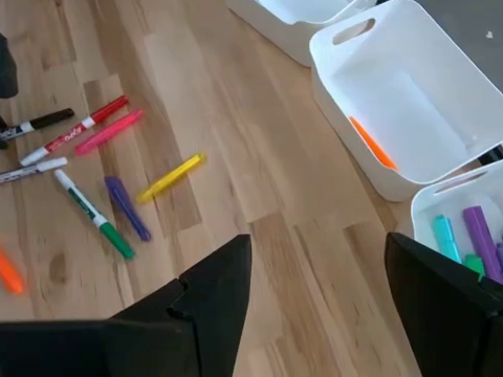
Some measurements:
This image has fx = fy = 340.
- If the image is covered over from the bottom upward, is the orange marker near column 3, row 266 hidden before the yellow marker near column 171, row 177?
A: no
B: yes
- B
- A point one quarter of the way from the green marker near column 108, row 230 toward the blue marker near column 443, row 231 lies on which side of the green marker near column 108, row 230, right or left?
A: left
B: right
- B
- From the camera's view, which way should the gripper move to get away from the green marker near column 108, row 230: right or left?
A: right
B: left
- A
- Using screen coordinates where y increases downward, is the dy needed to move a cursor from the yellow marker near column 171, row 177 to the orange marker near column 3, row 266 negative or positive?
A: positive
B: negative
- A
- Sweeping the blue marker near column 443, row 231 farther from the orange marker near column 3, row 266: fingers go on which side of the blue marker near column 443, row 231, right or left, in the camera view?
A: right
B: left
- B
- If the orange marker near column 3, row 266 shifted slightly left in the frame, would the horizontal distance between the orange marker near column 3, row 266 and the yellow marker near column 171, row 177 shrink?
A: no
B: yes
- A
